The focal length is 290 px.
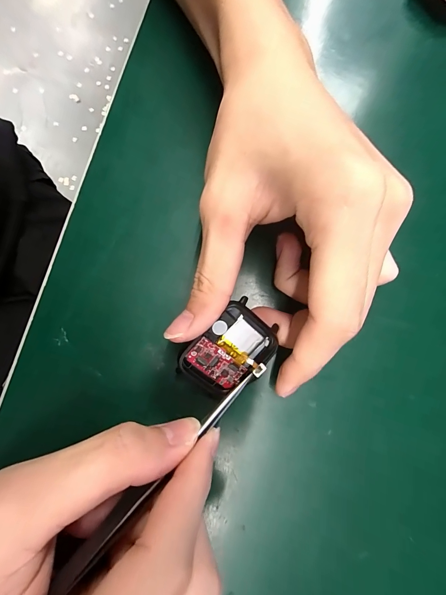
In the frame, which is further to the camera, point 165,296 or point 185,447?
point 165,296

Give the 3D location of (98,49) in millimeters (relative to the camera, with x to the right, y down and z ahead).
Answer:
(-488, -971, 1128)

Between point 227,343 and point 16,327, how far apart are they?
0.29 m

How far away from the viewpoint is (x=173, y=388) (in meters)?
0.15

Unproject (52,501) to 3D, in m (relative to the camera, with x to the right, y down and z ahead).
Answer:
(-0.054, 0.065, 0.091)

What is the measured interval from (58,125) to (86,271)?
121.5cm

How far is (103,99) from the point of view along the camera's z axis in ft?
3.65

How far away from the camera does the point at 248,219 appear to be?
12.3 cm

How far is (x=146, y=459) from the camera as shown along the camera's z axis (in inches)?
4.09

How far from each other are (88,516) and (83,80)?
4.669 feet

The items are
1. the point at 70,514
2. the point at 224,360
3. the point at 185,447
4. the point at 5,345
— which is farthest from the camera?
the point at 5,345

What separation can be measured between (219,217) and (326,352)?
0.07 metres

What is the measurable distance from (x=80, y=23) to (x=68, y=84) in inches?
11.71

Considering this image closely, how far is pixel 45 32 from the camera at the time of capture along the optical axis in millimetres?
1132

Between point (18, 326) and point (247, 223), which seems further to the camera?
point (18, 326)

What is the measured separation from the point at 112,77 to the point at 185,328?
138.1 centimetres

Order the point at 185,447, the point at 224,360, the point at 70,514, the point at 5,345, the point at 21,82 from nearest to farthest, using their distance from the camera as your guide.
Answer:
the point at 70,514 < the point at 185,447 < the point at 224,360 < the point at 5,345 < the point at 21,82

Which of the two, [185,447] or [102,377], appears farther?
[102,377]

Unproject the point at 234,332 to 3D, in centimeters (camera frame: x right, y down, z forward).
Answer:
(0.5, 1.7, 14.0)

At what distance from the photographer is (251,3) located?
5.28 inches

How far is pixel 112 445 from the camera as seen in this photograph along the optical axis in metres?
0.10

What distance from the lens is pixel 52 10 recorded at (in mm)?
1215

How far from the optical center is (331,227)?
98 millimetres
